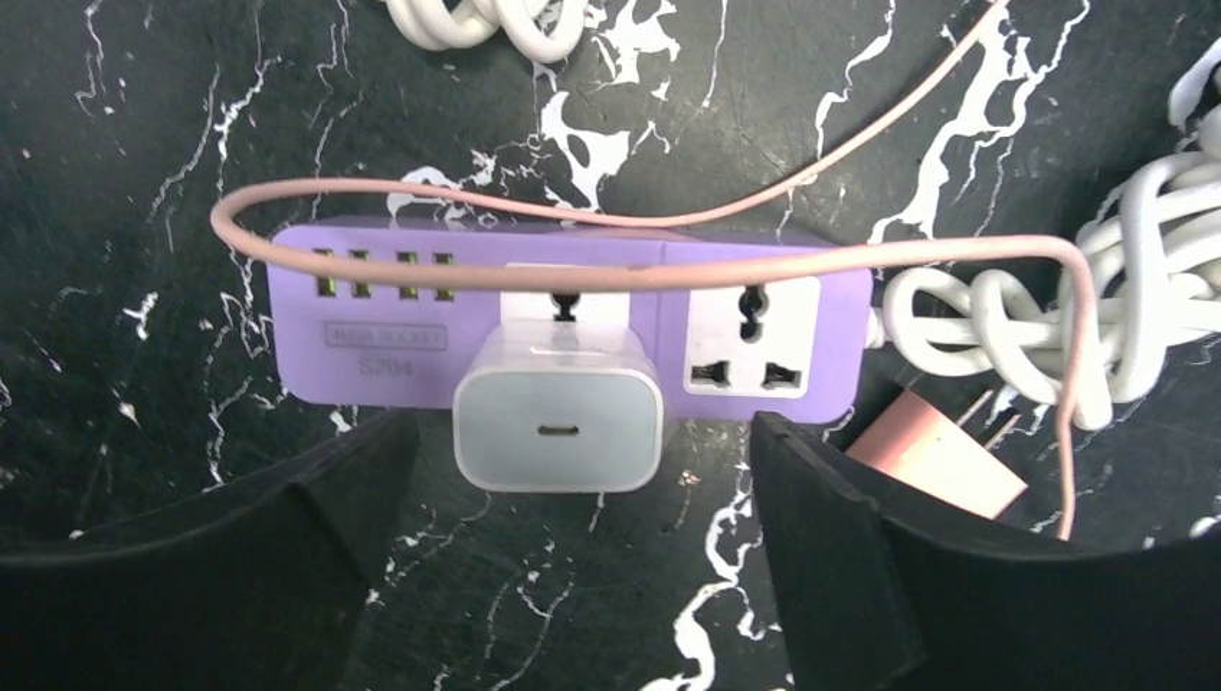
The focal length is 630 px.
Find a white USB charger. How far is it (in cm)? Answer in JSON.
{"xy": [559, 411], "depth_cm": 12.7}
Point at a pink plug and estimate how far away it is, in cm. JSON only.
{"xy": [936, 471], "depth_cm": 18.2}
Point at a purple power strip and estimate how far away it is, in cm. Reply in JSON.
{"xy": [360, 326], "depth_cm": 16.5}
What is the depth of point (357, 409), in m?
0.205
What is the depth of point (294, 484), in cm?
9.6
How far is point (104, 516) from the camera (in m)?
0.216
